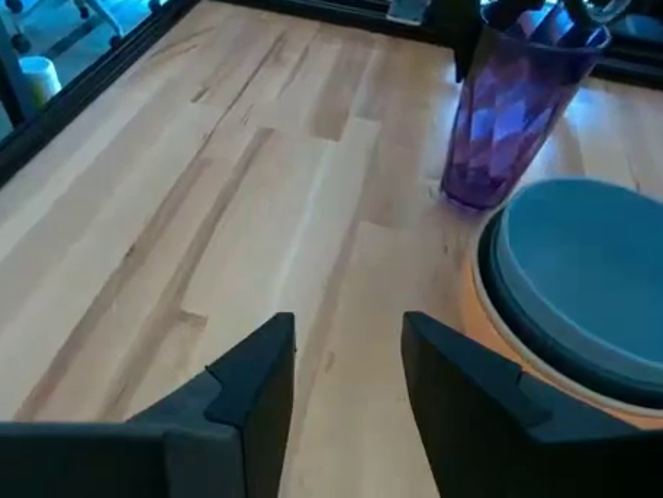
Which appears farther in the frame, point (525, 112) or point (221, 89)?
point (221, 89)

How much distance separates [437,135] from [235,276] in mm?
295

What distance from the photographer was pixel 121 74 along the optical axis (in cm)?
55.5

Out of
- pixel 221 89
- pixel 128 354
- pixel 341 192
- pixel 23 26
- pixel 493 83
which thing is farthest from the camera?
pixel 23 26

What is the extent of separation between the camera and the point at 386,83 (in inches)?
23.79

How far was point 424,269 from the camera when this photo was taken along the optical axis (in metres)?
0.402

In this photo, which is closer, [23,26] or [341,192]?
[341,192]

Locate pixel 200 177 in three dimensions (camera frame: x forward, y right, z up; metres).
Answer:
(0.448, -0.127, 0.069)

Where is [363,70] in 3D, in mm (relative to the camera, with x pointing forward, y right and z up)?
(622, 41, 234)

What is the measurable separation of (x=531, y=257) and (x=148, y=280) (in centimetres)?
29.0

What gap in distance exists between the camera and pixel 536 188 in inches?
13.07

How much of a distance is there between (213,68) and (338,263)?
344mm

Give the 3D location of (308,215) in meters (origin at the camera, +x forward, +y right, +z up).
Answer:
(0.430, -0.022, 0.030)

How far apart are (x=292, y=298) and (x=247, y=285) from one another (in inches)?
1.47

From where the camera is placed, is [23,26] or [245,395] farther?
[23,26]

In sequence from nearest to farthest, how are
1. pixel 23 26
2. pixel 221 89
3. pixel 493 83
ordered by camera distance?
pixel 493 83
pixel 221 89
pixel 23 26

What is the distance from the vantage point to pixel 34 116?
0.449 meters

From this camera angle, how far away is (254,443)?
6.8 centimetres

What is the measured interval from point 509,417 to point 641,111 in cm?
70.5

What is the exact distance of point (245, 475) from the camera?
0.064 meters

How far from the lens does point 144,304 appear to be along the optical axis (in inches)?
13.66

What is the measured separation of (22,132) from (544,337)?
47.4cm

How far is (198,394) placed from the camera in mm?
66
